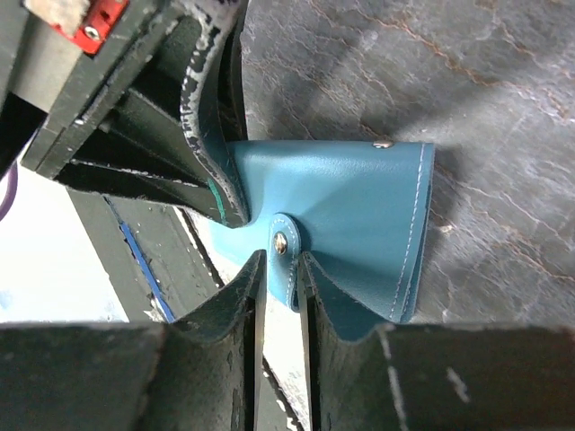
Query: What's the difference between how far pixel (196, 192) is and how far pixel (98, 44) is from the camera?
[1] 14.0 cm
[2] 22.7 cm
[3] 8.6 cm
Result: 3
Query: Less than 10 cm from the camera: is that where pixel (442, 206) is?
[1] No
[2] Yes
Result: 1
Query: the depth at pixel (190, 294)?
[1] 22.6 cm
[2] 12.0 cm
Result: 1
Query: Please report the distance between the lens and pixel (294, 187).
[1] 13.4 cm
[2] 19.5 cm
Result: 1
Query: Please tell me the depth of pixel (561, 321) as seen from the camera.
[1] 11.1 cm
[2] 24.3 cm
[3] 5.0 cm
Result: 1
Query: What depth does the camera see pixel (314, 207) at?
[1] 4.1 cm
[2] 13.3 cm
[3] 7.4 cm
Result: 2
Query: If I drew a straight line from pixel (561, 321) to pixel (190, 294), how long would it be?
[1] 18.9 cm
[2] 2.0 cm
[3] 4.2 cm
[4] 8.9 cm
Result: 1
